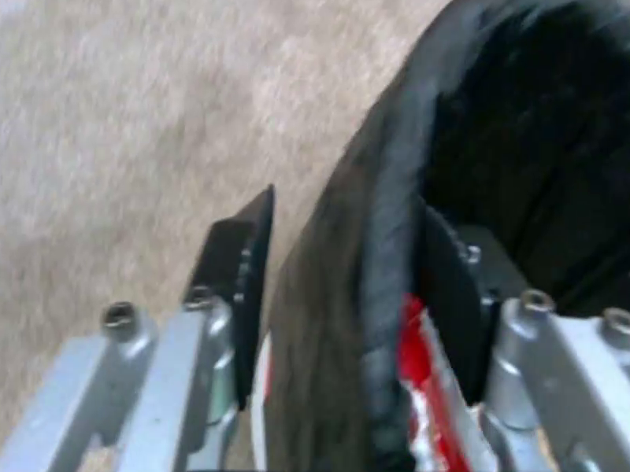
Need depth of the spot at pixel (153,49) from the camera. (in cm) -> roughly 38 centimetres
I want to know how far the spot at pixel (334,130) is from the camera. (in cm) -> roughly 44 centimetres
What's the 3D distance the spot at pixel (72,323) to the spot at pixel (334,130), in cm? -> roughly 29 centimetres
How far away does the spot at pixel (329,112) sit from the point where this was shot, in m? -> roughly 0.44 metres
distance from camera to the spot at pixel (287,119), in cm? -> roughly 42 centimetres
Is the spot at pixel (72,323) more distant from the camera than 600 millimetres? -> no
